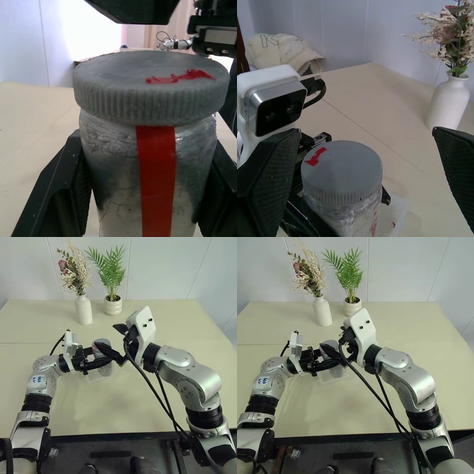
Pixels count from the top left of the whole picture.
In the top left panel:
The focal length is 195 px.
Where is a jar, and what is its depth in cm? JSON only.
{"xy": [151, 163], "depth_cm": 5.7}
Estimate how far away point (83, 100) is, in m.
0.058
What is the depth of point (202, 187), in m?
0.065
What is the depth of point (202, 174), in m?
0.063
